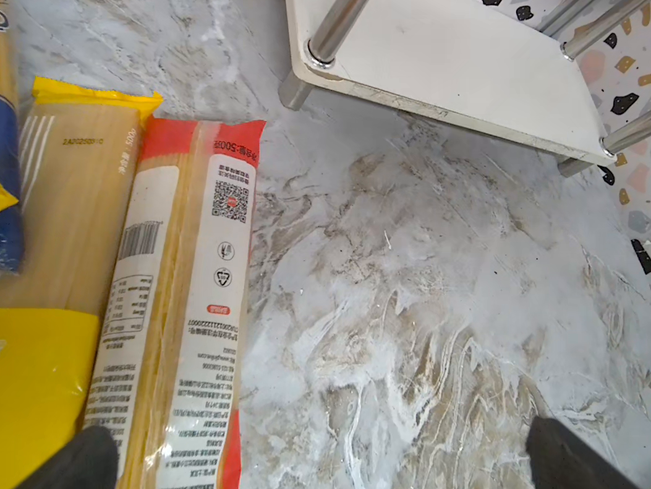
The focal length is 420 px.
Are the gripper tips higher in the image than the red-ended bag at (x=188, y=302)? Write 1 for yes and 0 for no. 0
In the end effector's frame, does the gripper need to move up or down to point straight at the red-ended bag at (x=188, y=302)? down
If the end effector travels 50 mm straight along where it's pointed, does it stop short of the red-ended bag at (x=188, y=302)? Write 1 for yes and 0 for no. 1
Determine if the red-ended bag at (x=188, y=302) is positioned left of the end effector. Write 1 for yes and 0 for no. 1
